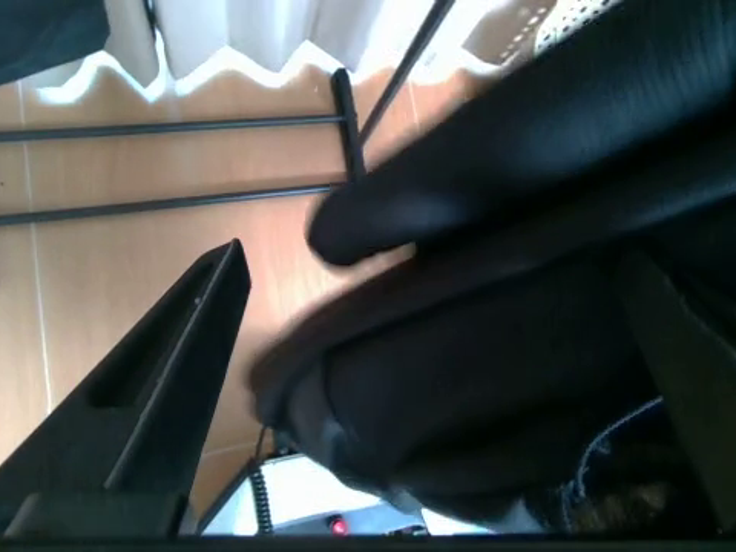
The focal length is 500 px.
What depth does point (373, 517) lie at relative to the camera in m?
0.84

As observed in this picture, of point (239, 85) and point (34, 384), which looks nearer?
point (34, 384)

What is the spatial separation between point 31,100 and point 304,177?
1.853ft

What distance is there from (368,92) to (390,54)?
126mm

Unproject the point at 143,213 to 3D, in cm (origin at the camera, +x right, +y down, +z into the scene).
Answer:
(-46.8, -13.0, 107.8)

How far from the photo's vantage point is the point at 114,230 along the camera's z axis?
1.06m

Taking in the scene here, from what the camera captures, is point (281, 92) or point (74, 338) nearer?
point (74, 338)

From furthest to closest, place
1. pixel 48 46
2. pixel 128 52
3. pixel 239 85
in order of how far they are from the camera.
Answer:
pixel 239 85 > pixel 128 52 > pixel 48 46

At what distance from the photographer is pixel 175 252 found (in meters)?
1.08

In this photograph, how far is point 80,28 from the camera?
458mm

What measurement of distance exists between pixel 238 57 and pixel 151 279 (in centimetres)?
54.8

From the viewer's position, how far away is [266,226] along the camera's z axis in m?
1.14

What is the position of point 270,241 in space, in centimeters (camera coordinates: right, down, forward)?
(-21.5, -7.7, 113.8)

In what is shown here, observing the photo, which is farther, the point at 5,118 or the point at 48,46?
the point at 5,118

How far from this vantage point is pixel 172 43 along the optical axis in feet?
3.16

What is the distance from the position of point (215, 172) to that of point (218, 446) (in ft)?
1.92

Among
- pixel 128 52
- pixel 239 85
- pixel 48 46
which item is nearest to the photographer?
pixel 48 46

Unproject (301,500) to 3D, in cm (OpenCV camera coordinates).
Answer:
(-10.7, 36.5, 82.1)

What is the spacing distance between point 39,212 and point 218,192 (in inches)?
13.39

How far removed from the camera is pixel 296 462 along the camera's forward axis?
830mm

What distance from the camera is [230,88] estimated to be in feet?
3.84

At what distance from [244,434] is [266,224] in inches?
17.83

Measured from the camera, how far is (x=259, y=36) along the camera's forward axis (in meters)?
1.06
